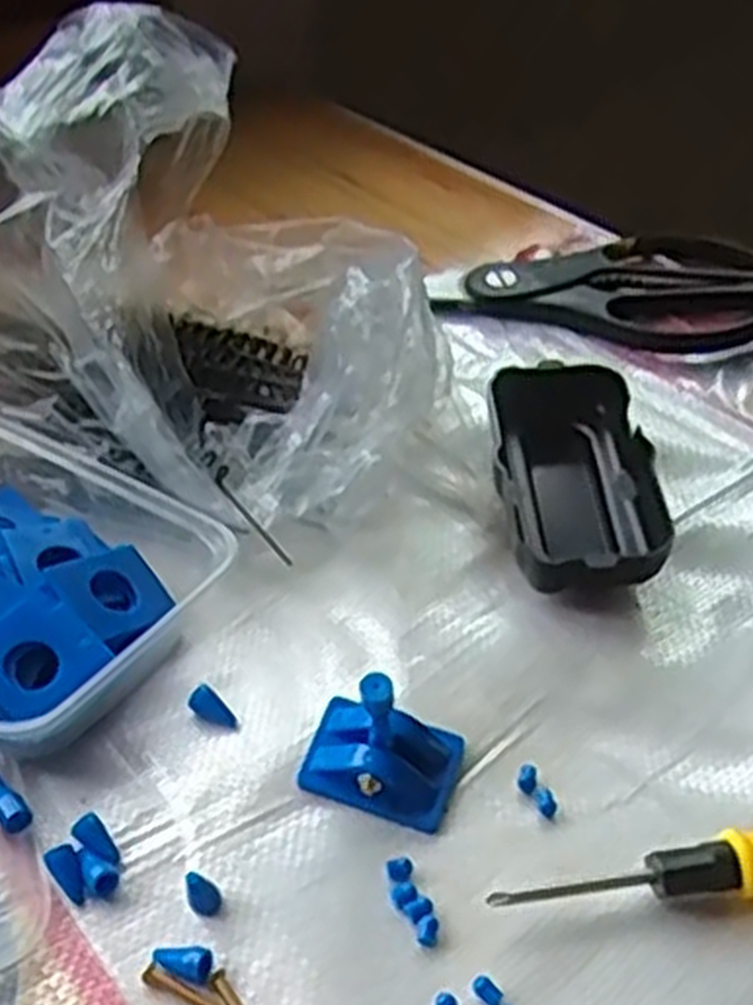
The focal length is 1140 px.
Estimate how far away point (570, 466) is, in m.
0.399
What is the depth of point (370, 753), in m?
0.326
